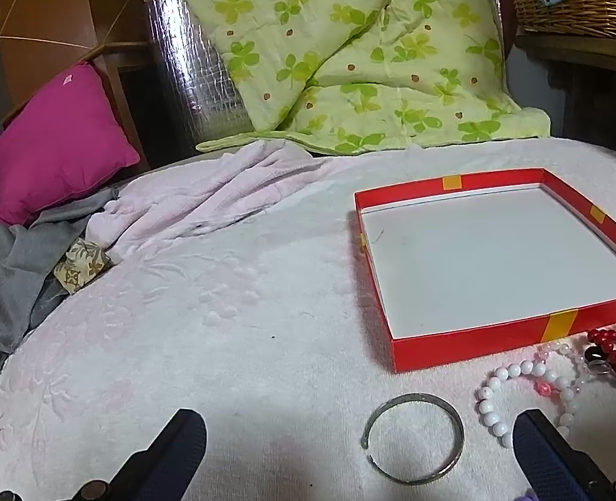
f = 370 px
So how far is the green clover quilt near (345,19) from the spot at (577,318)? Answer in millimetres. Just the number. 890
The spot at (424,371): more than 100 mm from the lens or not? yes
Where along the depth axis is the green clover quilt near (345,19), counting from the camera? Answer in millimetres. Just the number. 803
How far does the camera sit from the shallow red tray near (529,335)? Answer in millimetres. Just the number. 213
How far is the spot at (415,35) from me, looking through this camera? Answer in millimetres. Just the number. 833
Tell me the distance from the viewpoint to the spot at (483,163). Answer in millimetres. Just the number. 537
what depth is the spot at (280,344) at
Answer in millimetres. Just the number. 298
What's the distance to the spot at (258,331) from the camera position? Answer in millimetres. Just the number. 321
